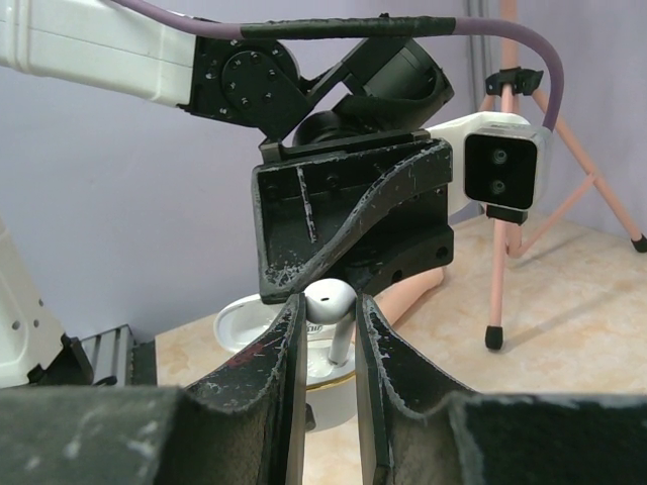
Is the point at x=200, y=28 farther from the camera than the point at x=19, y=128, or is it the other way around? The point at x=19, y=128 is the more distant one.
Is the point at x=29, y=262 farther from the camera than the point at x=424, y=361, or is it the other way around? The point at x=29, y=262 is the more distant one.
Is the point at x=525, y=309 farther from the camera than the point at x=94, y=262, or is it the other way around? The point at x=94, y=262 is the more distant one.
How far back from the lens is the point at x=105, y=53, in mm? Maybe 271 mm.
